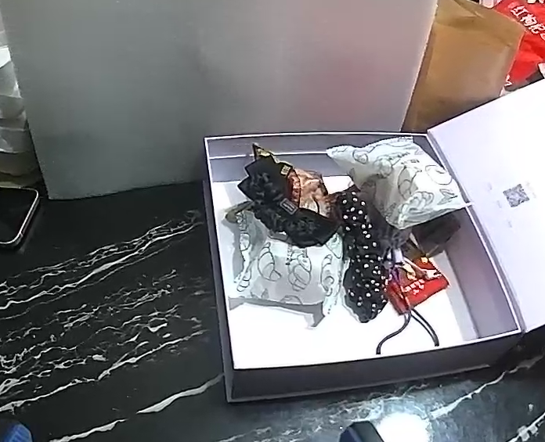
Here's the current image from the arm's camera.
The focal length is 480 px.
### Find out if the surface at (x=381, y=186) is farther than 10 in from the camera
Yes.

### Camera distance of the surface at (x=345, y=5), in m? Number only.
0.395

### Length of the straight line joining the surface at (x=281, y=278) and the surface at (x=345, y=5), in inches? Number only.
9.7

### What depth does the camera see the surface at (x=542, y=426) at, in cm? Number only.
38.1

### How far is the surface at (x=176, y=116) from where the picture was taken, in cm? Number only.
45.7

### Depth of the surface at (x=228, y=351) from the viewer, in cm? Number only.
36.3

